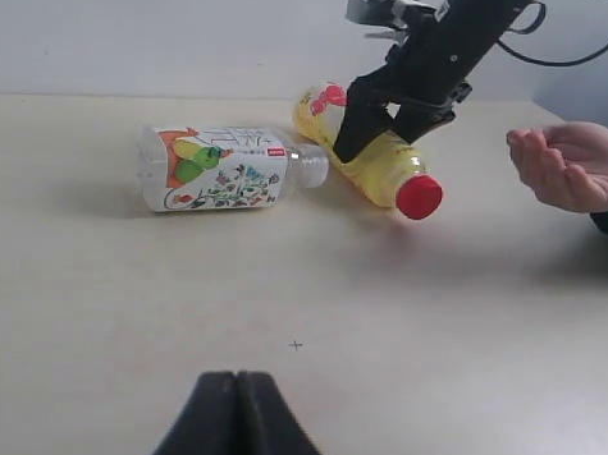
Which is more compact in actual size, the red cap at 420,196 or the fruit-print bottle at 220,168?

the red cap

Which direction, right or left, gets the fruit-print bottle at 220,168 over to the yellow bottle at 388,171?

right

Which direction, right or left, gets the red cap at 420,196 over to the fruit-print bottle at 220,168?

left

